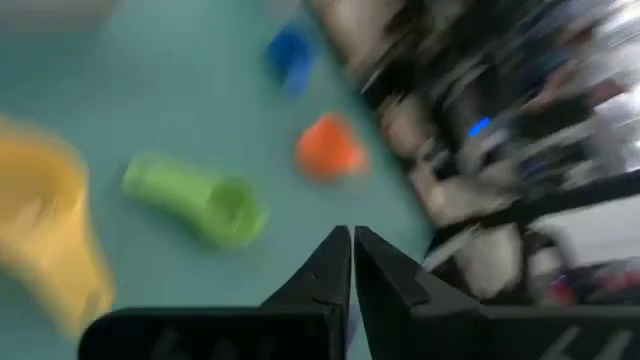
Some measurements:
If the yellow measuring cup at pixel <32, 169> were pushed sideways toward the image's nearest edge, would it go right or left? -> left
Printed on a clear overhead transparency and flipped over, which side of the orange cup at pixel <330, 150> would the yellow measuring cup at pixel <32, 169> show up on, right or left? -> right
A robot must reject the incorrect claim about distance to the camera. Which does it reject: the yellow measuring cup at pixel <32, 169> is nearer or the orange cup at pixel <330, 150> is nearer? -> the orange cup is nearer
If I tell someone to run a cable straight from the camera to one object, which needs more cable, the orange cup at pixel <330, 150> or the yellow measuring cup at pixel <32, 169>? -> the orange cup
